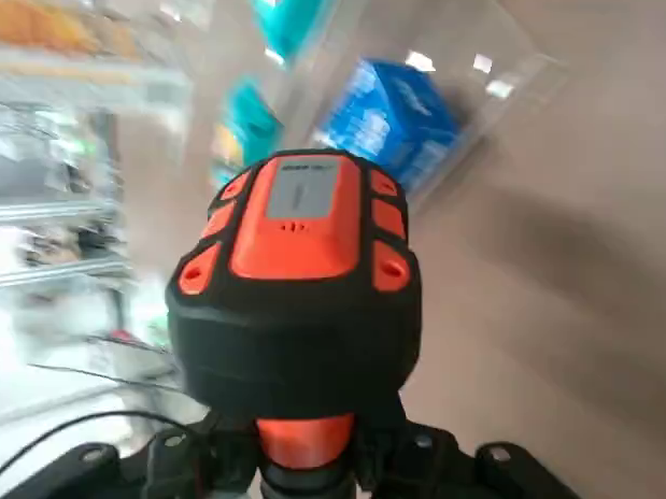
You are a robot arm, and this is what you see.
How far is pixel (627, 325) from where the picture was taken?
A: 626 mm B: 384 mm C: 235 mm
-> C
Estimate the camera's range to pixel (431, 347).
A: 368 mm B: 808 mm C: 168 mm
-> A
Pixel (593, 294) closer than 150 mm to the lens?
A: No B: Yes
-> A
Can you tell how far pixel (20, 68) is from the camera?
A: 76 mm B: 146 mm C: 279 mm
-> C
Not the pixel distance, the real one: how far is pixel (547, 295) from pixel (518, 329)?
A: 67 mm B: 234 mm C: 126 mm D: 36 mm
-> D
